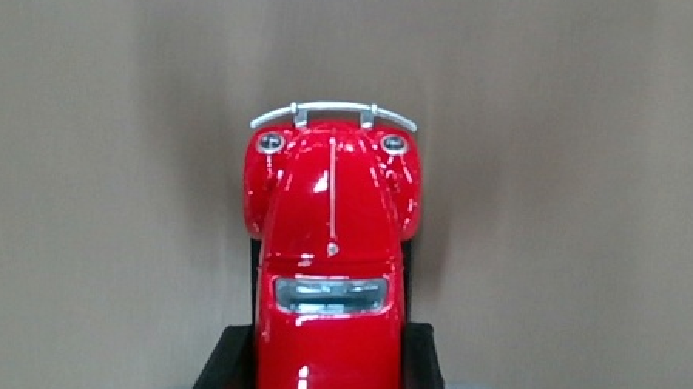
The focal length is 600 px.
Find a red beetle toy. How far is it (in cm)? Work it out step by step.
Position in the image: (329, 304)
Edge pixels: (256, 298), (406, 298)
Span in pixels = 406 - 256 = 150 px
Actual span ≈ 3.4 cm
Distance = focal length * actual span / span in pixels = 600 * 3.4 / 150 = 13.6 cm
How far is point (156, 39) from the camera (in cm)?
15.8
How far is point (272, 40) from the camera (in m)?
0.159
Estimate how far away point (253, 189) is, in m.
0.141
